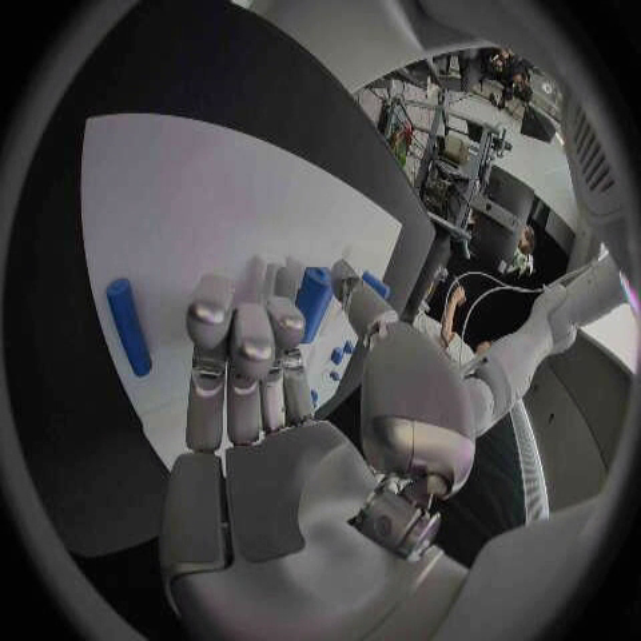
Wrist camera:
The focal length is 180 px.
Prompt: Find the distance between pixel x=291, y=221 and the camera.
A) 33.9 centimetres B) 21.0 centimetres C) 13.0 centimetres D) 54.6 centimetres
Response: C) 13.0 centimetres

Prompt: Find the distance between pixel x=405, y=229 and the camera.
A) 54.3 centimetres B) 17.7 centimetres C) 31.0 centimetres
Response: C) 31.0 centimetres

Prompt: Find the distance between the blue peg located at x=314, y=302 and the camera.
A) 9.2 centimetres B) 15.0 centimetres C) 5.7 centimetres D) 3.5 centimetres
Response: B) 15.0 centimetres

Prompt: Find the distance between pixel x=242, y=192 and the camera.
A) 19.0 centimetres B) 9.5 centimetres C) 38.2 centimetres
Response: B) 9.5 centimetres

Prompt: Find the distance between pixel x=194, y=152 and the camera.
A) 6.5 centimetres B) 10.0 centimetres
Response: A) 6.5 centimetres

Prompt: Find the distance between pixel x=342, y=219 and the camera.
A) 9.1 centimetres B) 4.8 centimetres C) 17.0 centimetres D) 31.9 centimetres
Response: C) 17.0 centimetres

